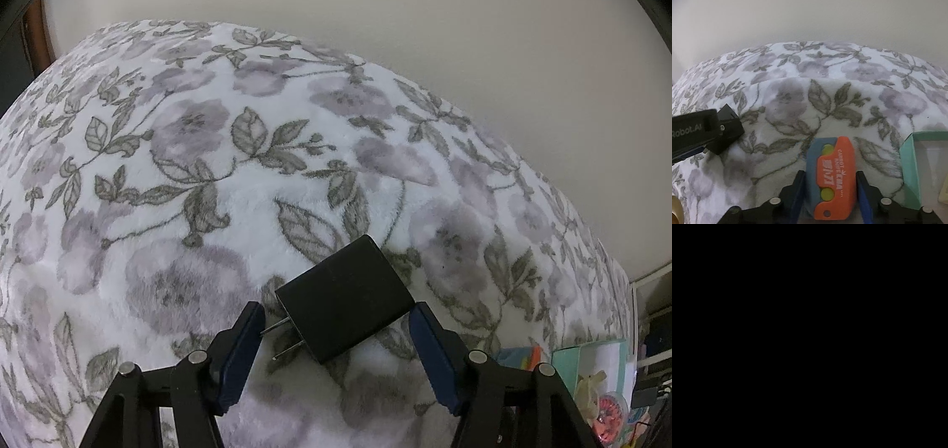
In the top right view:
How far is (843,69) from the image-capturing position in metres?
0.219

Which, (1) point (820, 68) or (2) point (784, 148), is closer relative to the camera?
(2) point (784, 148)

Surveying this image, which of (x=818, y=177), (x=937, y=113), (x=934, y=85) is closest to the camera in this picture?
(x=818, y=177)

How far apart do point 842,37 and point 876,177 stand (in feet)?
0.970

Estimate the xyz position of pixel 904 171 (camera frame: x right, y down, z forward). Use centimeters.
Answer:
(8.8, 5.4, 10.3)

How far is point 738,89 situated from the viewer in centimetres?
23.8

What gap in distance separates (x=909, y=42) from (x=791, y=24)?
0.274 metres

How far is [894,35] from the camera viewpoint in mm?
239

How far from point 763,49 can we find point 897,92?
31.8 centimetres

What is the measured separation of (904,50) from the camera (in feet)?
0.818

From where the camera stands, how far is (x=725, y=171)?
14.0cm

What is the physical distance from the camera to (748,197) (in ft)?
0.386

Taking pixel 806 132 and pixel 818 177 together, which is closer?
pixel 818 177

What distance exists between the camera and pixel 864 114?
0.158 metres

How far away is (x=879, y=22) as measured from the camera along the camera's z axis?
0.771 ft

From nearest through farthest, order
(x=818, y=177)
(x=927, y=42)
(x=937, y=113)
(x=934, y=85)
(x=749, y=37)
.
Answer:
(x=818, y=177), (x=937, y=113), (x=934, y=85), (x=927, y=42), (x=749, y=37)

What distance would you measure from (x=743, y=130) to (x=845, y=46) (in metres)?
0.247

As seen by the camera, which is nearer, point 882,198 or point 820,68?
point 882,198

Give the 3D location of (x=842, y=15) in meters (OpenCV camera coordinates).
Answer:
(0.061, -0.215, 0.254)

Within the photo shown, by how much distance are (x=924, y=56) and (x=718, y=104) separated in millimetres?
439

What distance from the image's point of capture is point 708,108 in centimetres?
22.7

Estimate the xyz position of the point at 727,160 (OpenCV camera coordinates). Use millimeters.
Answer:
(-104, 54, 149)

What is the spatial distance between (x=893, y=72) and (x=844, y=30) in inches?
6.04
